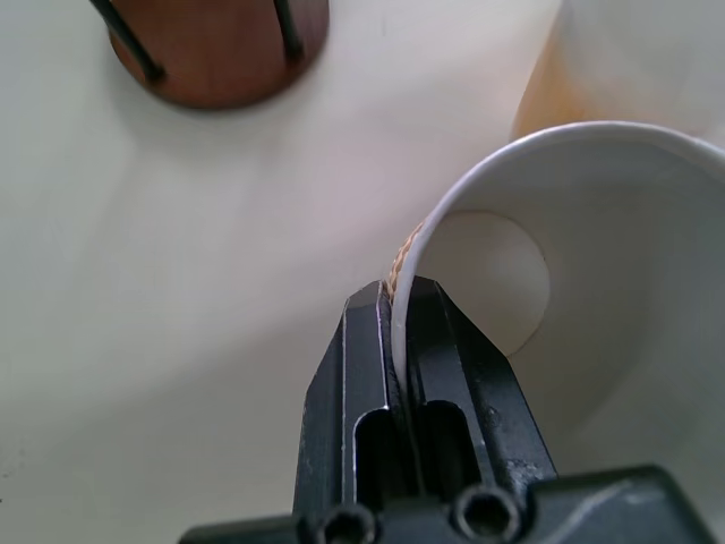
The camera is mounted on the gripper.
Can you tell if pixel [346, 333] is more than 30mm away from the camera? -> Yes
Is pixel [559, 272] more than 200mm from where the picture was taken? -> No
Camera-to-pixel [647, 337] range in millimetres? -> 101mm
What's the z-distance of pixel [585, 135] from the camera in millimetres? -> 65mm
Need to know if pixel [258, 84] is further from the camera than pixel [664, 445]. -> Yes
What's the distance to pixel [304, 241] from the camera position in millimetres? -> 181mm
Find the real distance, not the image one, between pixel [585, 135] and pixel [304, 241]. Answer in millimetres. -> 129mm
